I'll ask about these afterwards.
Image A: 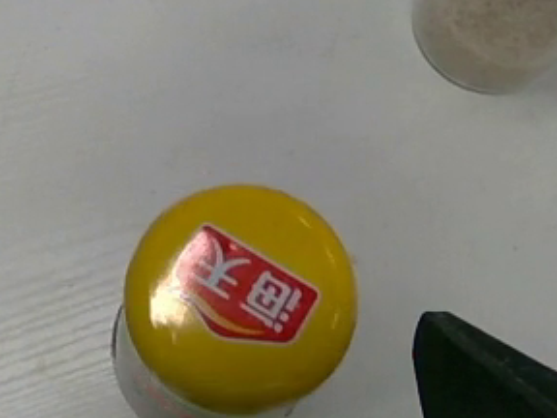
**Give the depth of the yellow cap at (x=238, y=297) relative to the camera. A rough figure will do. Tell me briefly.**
4 in or so.

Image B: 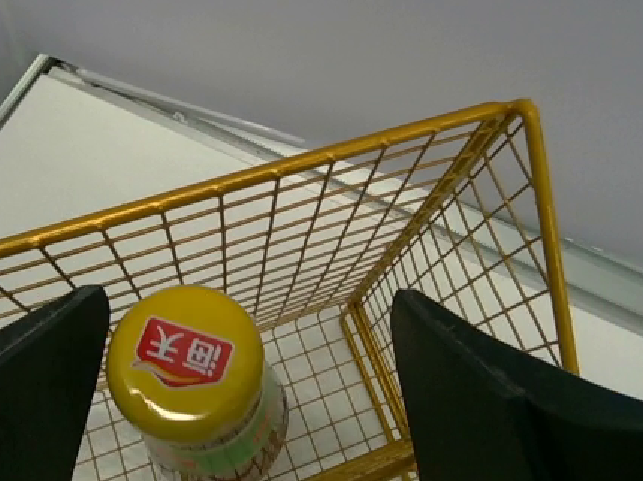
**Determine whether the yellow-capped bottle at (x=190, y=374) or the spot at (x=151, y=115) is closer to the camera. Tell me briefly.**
It's the yellow-capped bottle at (x=190, y=374).

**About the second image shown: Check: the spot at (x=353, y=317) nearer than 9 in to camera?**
Nope

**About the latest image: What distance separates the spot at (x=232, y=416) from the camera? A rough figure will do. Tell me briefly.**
Close to 5 in.

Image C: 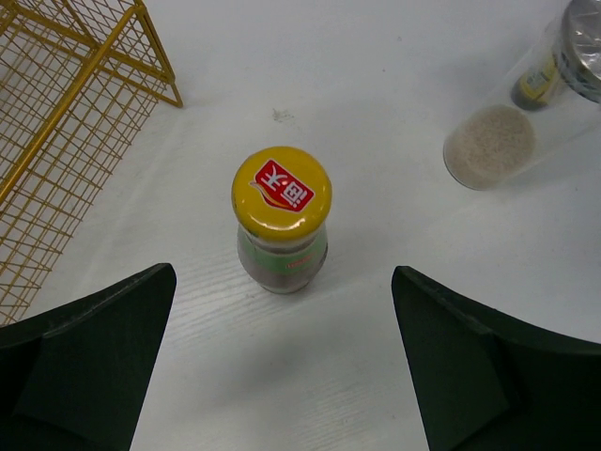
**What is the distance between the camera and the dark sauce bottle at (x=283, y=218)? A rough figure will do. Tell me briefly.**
It's 5 in away.

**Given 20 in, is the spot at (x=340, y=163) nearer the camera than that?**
Yep

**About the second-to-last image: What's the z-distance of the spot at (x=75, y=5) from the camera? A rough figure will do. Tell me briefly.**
About 14 in.

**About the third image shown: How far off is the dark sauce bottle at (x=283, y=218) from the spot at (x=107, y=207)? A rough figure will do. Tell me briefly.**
~10 in

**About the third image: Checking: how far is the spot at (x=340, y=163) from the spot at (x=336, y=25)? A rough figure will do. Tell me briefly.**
~6 in

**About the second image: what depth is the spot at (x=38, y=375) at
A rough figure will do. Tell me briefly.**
Estimated at 4 in.

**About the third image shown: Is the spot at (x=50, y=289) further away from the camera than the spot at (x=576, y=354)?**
Yep

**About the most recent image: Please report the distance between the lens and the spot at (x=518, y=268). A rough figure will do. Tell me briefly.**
Estimated at 12 in.

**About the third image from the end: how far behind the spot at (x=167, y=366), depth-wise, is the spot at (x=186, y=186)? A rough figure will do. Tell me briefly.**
It's 8 in deeper.

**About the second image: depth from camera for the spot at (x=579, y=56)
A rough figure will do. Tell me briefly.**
That's 11 in.

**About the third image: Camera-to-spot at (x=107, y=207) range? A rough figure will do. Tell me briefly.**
Depth: 12 in.

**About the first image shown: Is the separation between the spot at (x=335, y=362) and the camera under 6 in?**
Yep

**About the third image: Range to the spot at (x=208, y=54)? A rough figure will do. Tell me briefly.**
I'd say 13 in.

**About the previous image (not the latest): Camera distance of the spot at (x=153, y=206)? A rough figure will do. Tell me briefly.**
5 in from the camera.

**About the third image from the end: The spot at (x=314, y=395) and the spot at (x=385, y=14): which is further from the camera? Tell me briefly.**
The spot at (x=385, y=14), it's more distant.

